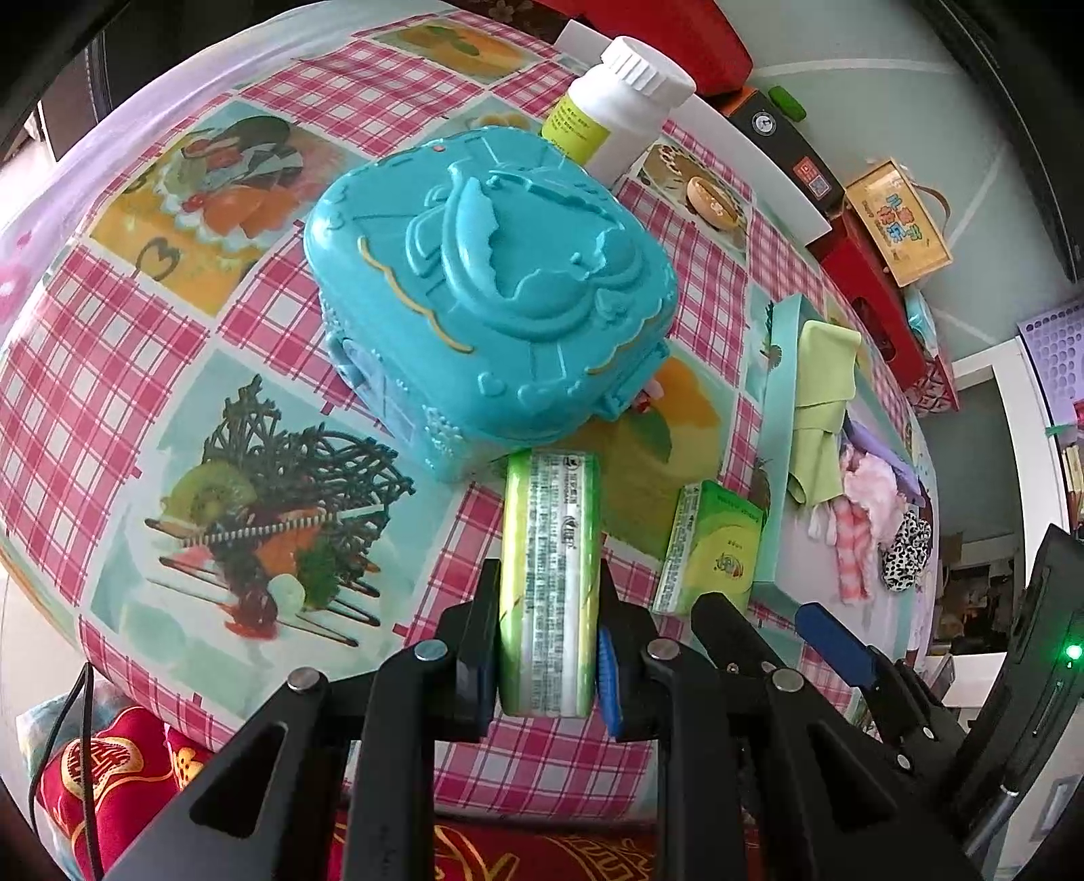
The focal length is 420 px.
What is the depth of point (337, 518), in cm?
13.0
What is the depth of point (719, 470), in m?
0.211
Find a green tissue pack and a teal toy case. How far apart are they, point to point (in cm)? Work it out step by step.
Green tissue pack: at (549, 543), depth ≈ 9.1 cm
Teal toy case: at (488, 292), depth ≈ 7.1 cm
Difference across the image ≈ 5.0 cm
Depth difference = 9.1 − 7.1 = 2.0 cm
Total distance = √(difference across the image² + depth difference²) = √(5.0² + 2.0²) = 5.4 cm
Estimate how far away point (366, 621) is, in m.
0.125
